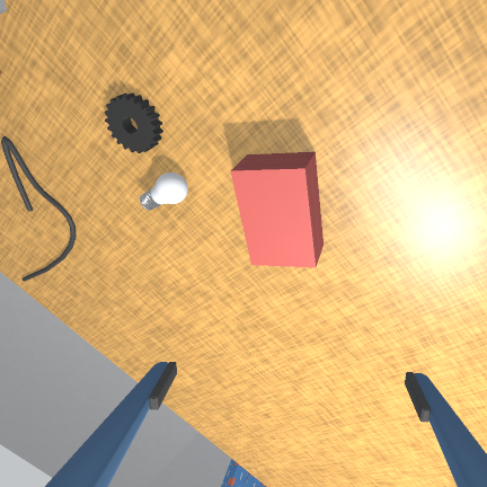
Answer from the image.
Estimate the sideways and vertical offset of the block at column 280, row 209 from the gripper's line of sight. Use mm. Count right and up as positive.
-13, 16
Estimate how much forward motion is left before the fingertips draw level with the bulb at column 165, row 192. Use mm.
228
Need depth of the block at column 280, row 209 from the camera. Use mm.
297
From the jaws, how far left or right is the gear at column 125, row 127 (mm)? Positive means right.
-148
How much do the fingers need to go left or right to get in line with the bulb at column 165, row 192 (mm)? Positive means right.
-116
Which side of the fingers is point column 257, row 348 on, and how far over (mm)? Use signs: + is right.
-49
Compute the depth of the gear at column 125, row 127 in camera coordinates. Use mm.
322
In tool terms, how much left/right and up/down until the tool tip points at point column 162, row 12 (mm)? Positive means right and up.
-98, 156
